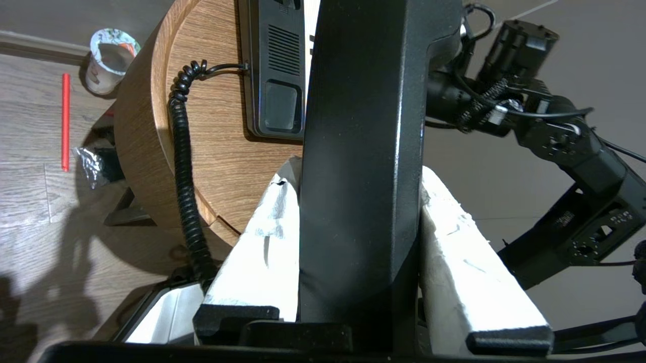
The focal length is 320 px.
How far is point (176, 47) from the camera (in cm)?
33.6
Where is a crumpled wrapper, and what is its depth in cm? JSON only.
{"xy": [88, 162], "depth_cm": 75.8}
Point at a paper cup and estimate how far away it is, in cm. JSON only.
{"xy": [108, 61], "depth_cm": 67.7}
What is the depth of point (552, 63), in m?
0.760
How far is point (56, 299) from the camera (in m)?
0.691
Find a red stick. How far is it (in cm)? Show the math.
Location: (65, 123)
Endpoints: (64, 171), (66, 73)
Span in the image = √((66 − 64)² + (171 − 73)²) = 98 px
True span ≈ 23.6 cm
Distance from the camera = focal length × true span ÷ span in the image = 320 × 23.6 ÷ 98 = 77.1 cm
